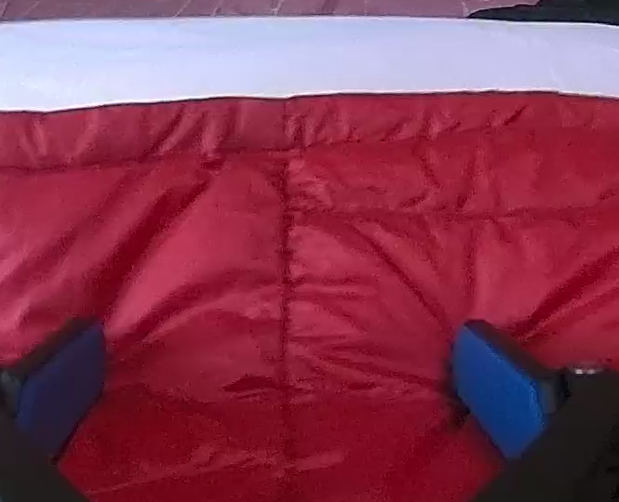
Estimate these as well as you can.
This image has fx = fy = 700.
**Locate the padded jacket with one point.**
(484, 246)

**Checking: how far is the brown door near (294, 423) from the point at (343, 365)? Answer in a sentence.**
I don't see any brown door in this image.

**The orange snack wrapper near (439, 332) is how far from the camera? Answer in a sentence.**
I can't tell, because I don't see any orange snack wrapper.

